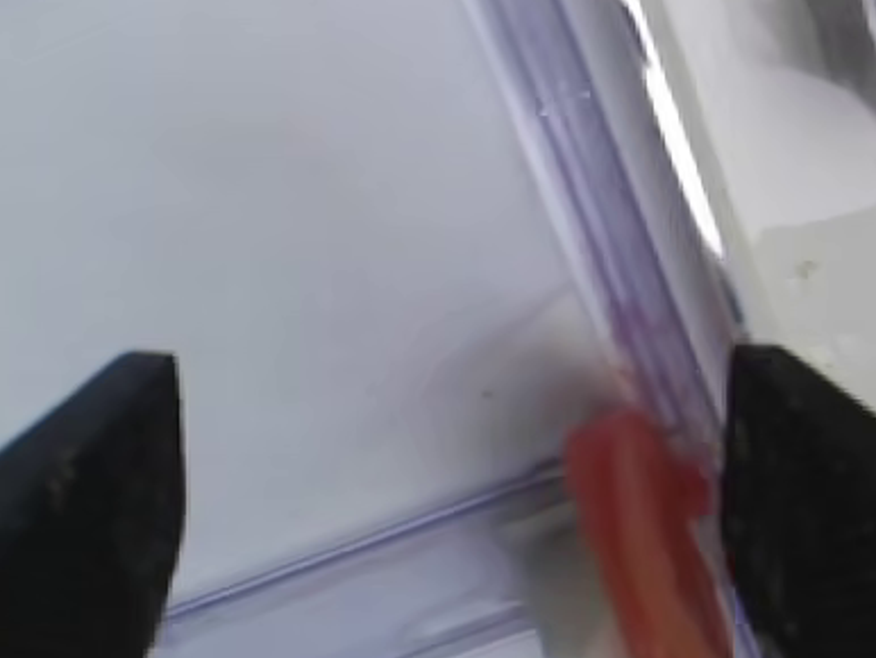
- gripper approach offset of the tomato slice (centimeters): 4.7
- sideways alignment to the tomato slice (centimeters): right: 3.1
